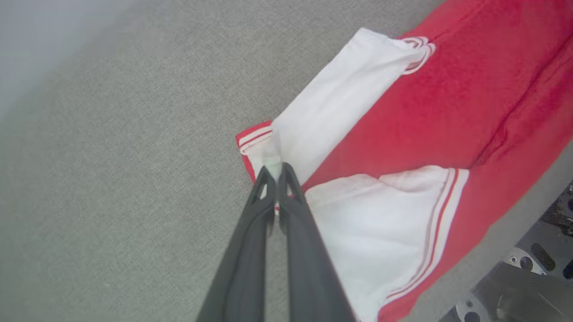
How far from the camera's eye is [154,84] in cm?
24.3

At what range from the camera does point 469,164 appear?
0.207 m

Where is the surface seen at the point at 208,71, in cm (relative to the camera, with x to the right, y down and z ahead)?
(-8.4, -9.0, 23.8)

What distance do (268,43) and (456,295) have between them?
0.314m

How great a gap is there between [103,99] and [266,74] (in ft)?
0.639

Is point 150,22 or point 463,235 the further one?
point 150,22

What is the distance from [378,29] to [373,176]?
15.6cm

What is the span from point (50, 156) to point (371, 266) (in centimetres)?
36.8

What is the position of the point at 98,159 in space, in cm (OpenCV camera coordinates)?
(-20.5, 0.6, 23.5)

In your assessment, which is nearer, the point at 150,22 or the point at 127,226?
the point at 127,226

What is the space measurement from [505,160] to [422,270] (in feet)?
0.436

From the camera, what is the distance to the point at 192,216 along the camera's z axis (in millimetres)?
215

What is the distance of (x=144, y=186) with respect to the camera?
0.224 m

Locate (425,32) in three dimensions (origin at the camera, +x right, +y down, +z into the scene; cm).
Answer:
(14.8, -12.8, 22.4)

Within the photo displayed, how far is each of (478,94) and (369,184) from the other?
5.87 inches

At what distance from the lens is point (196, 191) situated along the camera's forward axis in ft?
0.717

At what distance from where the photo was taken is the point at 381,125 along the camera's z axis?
21.7 cm

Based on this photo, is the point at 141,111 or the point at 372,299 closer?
the point at 372,299

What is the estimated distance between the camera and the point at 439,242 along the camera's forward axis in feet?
0.621

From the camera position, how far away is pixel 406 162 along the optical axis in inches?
8.34

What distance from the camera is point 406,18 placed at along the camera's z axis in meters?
0.230
